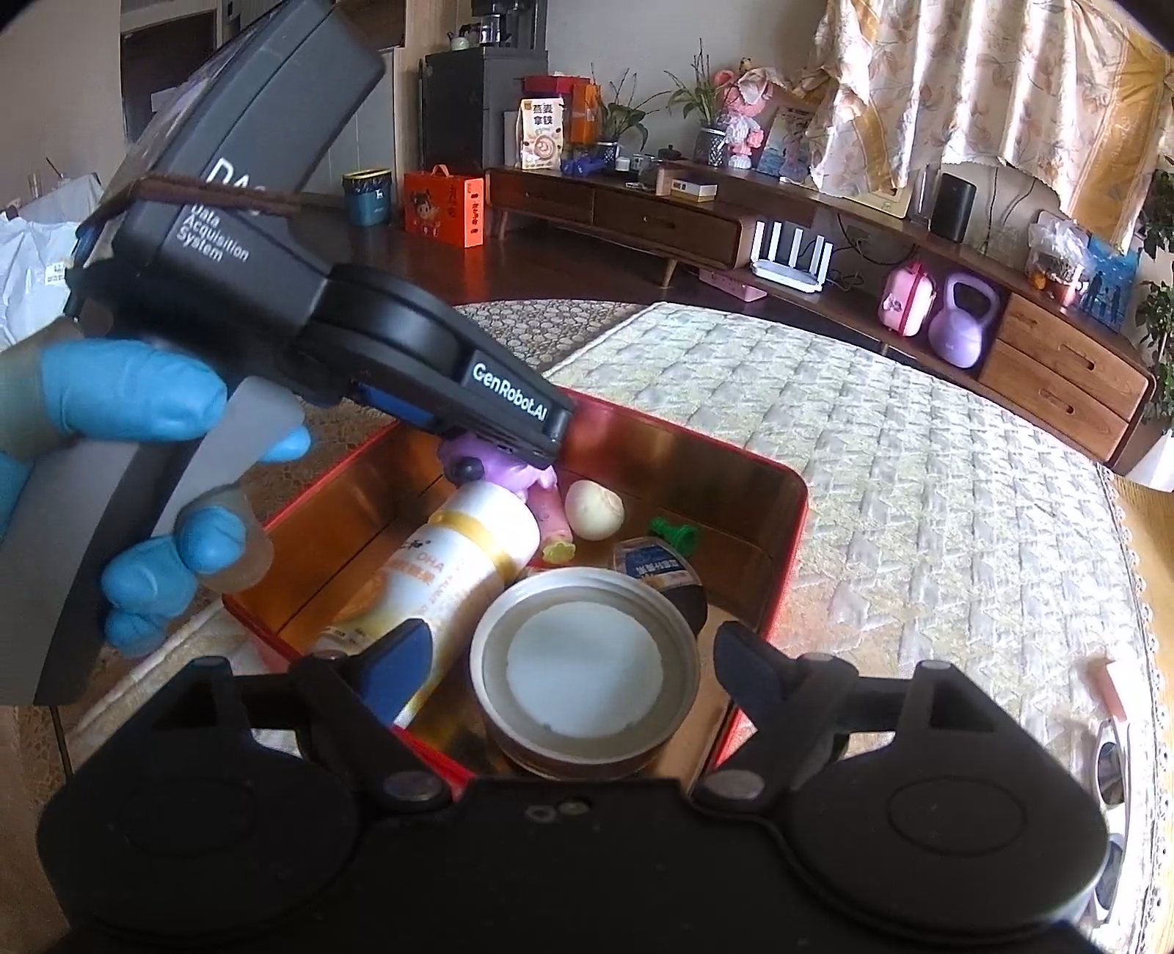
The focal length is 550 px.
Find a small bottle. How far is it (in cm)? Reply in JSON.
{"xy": [650, 561], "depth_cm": 24.0}
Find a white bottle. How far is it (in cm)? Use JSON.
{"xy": [446, 574], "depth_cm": 19.9}
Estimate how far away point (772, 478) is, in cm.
23.9
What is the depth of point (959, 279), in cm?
117.9
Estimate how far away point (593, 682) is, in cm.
17.4
